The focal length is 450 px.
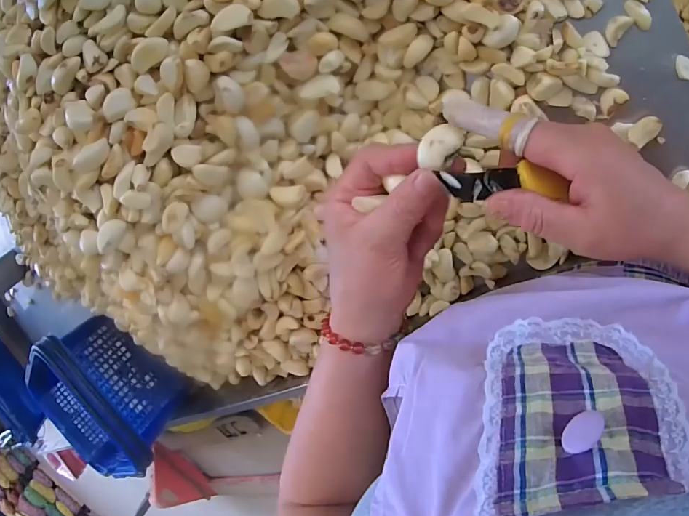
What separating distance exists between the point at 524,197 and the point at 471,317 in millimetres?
87

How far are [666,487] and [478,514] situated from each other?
0.226 ft

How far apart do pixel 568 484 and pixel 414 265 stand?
0.602 feet

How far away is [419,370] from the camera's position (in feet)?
0.741

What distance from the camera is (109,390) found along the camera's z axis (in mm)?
535

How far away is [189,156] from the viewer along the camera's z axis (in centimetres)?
33.3

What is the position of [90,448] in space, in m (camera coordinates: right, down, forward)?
(-0.514, 0.351, 0.715)

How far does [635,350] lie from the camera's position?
19.4 cm

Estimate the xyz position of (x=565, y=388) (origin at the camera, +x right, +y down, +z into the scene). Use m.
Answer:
(0.097, 0.058, 0.174)

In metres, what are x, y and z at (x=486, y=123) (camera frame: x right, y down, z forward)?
(0.072, -0.071, 0.217)

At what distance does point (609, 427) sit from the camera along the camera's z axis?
5.63 inches

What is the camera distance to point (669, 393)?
150 mm

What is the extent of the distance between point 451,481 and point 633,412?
8.2 cm

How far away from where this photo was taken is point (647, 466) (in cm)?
12.0

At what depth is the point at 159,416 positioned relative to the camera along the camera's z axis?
58.3 cm

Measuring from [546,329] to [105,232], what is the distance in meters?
0.345

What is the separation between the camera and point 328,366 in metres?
0.312
